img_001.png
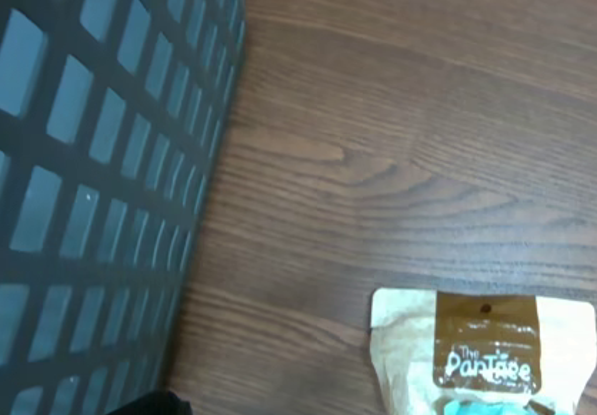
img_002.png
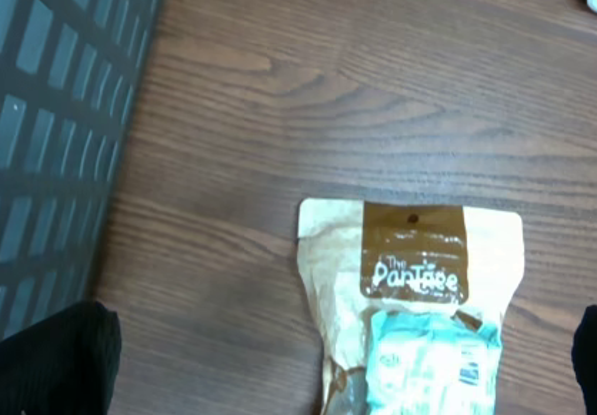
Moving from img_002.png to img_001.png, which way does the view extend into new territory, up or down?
up

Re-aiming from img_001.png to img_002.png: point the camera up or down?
down

